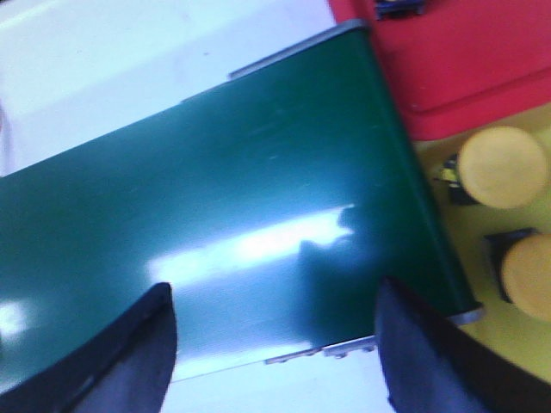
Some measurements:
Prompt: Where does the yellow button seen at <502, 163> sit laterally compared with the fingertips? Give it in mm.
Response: right 100 millimetres

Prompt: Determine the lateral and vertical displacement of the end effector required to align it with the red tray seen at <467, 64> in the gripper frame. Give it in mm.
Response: right 119 millimetres; up 54 millimetres

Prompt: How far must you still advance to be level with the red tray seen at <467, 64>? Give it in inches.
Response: 7.3 inches

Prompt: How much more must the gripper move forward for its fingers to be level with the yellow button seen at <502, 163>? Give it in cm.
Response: 9.0 centimetres

